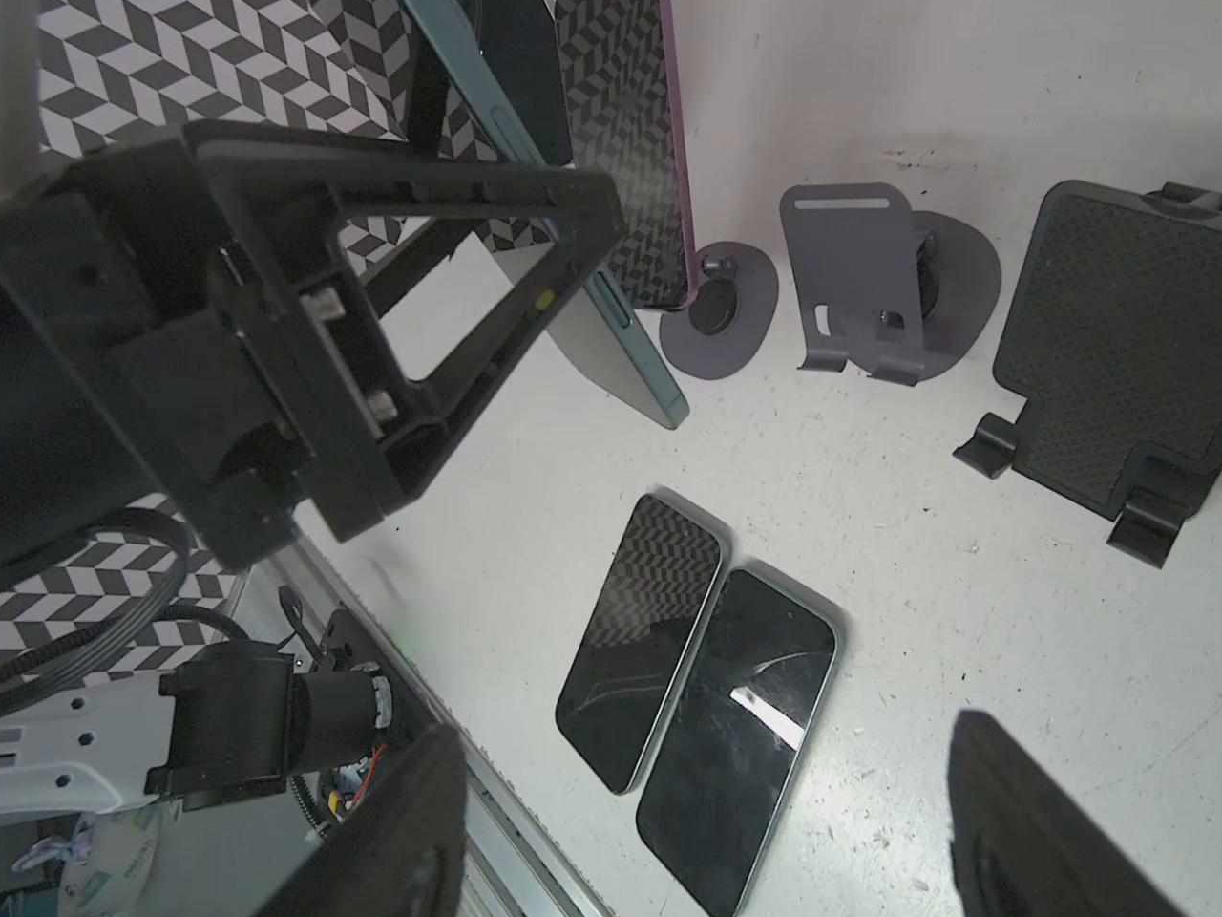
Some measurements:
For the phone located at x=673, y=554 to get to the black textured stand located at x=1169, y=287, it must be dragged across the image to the right.
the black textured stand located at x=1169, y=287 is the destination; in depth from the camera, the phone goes closer
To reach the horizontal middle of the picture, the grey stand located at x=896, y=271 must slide left.
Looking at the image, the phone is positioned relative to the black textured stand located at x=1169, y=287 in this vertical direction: down.
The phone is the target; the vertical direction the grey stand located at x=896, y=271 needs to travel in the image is down.
